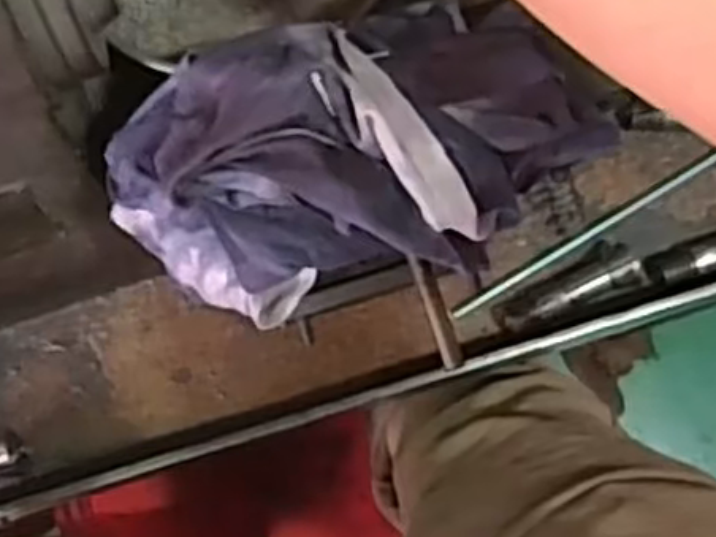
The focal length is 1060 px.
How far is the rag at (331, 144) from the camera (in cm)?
38.1
